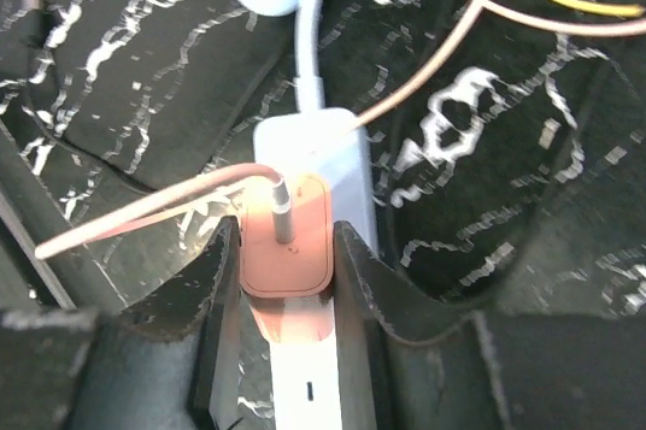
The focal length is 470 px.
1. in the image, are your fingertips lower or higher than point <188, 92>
lower
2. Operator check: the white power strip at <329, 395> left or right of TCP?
right
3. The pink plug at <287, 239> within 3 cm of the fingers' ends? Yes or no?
yes
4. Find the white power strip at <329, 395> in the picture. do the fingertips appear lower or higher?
higher
